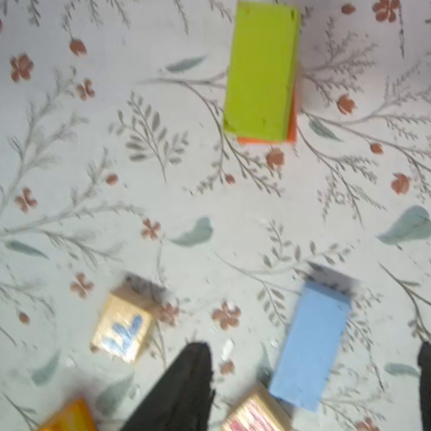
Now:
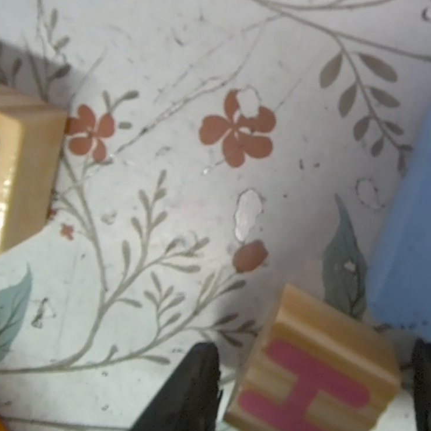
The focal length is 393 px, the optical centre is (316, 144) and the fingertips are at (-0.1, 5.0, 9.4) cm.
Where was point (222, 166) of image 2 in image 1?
[219, 329]
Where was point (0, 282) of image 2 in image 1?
[119, 377]
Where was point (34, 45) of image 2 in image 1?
[153, 279]
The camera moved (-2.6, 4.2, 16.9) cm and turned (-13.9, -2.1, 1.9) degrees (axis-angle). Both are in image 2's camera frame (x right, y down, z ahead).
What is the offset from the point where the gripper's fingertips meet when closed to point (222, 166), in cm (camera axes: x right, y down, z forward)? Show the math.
Match in image 1: (219, 329)
Lens distortion: small, but non-square pixels can throw off triangulation
Depth by eye ≈ 9.2 cm
Right of the camera = (x − centre x) × depth ÷ focal length = (222 − 316) × 9.2 ÷ 393 = -2.2 cm
Down from the camera = (y − centre y) × depth ÷ focal length = (166 − 144) × 9.2 ÷ 393 = 0.5 cm
Offset = (right, down, depth) − fingertips = (-2.2, 0.5, 9.2) − (-0.1, 5.0, 9.4) = (-2.1, -4.5, -0.2) cm
If I closed now, would that point be between the fingertips? no
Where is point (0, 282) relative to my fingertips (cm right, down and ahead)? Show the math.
Match in image 1: (119, 377)
Lens distortion: small
With the camera's turn undone = (119, 377) rotated by (13.9, 2.1, -1.9) degrees = (161, 265)
Disparity in x = 161 − 0 = 161 px
Pixels from centre = 161 − 316 = -155 px
Depth = (focal length × move right − pixels from centre × move ahead) ÷ disparity = (393 × (-2.6) − (-155) × 16.9) ÷ 161 = (-1021.8 − (-2619.5)) ÷ 161 = 1597.7 ÷ 161 = 9.9 cm
Right of the camera ≈ -8.0 cm
Down from the camera ≈ 3.3 cm
Offset = (right, down, depth) − fingertips = (-8.0, 3.3, 9.9) − (-0.1, 5.0, 9.4) = (-7.9, -1.7, 0.5) cm
If I closed now, would that point be between the fingertips? no
